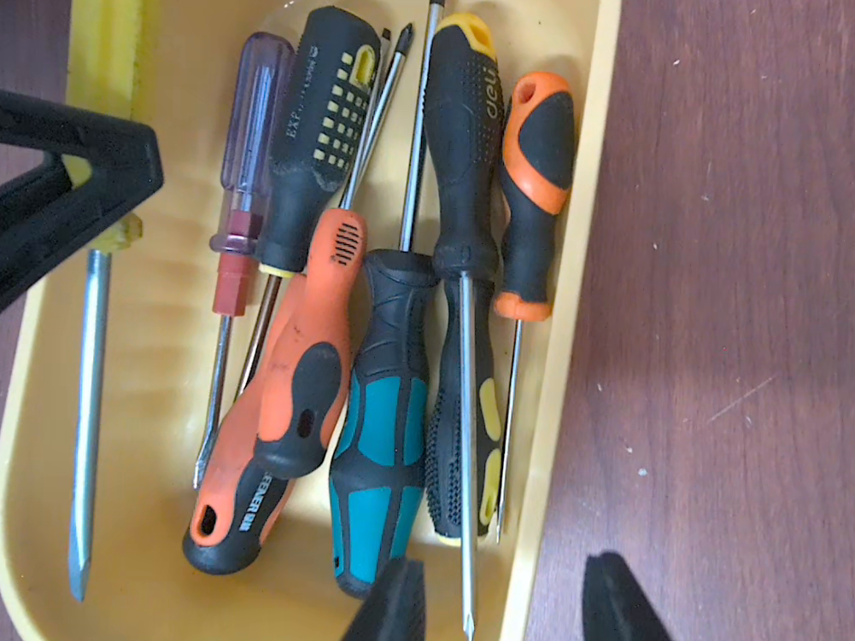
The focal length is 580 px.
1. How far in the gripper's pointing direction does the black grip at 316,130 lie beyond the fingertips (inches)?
Roughly 5.4 inches.
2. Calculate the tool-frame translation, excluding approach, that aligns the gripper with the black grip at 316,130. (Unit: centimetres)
The alignment correction needed for the black grip at 316,130 in the gripper's own frame is 7.0 centimetres left and 3.7 centimetres up.
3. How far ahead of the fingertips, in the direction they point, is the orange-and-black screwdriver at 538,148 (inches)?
The orange-and-black screwdriver at 538,148: 4.8 inches.
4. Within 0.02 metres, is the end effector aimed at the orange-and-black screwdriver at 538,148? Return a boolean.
false
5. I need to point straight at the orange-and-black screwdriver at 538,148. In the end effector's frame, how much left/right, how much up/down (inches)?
It's 0.3 inches right and 1.4 inches up in the gripper's frame.
